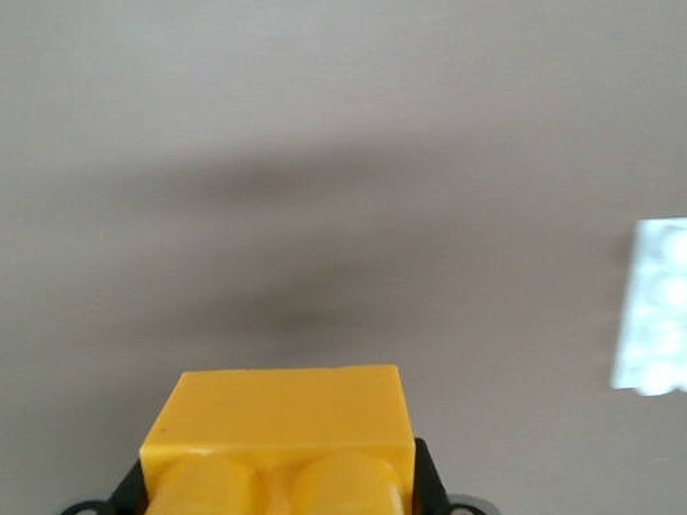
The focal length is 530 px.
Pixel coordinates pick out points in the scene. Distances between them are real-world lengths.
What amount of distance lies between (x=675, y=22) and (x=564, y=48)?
7.1 centimetres

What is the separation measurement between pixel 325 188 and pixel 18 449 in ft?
0.894

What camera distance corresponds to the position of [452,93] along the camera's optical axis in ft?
1.049

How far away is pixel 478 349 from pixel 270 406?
0.269 metres

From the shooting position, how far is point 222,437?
0.401 ft

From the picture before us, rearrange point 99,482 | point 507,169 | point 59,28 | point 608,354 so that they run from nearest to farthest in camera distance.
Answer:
point 59,28 < point 507,169 < point 99,482 < point 608,354

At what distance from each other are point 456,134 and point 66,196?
23.6cm

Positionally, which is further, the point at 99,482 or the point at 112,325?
the point at 99,482

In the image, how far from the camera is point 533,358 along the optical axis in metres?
0.386

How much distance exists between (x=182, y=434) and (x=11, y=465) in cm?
31.2

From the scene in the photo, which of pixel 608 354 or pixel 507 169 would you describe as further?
pixel 608 354

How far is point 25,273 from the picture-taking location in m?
0.314

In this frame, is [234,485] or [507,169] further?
[507,169]

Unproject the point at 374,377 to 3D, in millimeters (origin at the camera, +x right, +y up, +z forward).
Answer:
(8, -33, 148)

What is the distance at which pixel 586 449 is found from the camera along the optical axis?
42.0 centimetres

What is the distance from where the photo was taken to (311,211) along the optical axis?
32.9 cm

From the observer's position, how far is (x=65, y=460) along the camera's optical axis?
0.356 m

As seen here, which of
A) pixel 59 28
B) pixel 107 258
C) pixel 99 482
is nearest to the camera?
pixel 59 28

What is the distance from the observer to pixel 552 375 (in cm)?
39.3

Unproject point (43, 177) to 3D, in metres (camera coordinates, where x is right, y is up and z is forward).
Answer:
(-0.174, 0.046, 0.299)

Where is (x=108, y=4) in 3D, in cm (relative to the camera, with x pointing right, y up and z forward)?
(-12.5, 13.5, 27.7)

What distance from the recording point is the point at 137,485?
0.125m

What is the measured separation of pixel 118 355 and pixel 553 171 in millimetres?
305
